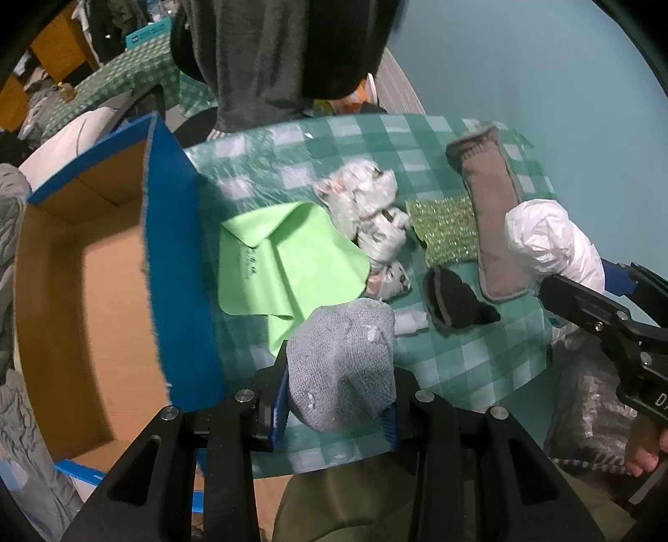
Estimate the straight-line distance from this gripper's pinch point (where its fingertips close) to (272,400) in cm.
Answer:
5.7

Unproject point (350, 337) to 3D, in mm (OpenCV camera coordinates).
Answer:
(6, 20, 89)

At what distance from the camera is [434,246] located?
0.244 metres

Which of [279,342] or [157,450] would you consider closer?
[157,450]

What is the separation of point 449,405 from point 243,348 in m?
0.201

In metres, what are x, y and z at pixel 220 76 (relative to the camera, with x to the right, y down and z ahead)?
(-0.248, -0.451, 0.389)

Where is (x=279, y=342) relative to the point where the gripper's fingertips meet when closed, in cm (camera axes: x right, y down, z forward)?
(-4.8, 2.1, 9.6)

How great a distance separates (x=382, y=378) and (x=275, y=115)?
1.884 feet

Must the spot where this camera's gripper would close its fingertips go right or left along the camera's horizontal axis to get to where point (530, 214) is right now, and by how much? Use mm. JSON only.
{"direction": "right", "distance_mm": 86}

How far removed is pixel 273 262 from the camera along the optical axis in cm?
22.7

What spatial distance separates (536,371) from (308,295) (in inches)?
12.55

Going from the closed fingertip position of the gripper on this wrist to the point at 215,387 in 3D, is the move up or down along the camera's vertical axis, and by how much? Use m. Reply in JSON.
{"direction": "down", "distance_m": 0.055}

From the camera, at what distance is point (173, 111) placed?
1002 millimetres

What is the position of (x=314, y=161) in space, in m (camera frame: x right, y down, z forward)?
(-0.021, -0.132, 0.261)

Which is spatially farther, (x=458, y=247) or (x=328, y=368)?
(x=458, y=247)

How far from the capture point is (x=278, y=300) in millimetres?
218

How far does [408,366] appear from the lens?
0.788 feet

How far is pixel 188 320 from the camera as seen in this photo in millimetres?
171

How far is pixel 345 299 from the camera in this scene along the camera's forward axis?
24.1 centimetres

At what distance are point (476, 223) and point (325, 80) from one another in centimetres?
40.9

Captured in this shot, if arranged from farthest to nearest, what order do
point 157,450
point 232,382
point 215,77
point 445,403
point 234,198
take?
point 215,77 > point 234,198 > point 232,382 > point 445,403 > point 157,450

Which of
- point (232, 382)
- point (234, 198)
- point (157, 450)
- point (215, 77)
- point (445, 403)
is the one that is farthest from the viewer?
point (215, 77)

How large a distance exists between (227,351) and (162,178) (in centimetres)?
16.6

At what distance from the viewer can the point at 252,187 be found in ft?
0.820

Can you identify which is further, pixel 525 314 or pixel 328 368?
pixel 525 314

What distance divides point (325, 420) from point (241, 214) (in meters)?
0.220

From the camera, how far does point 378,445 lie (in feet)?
0.736
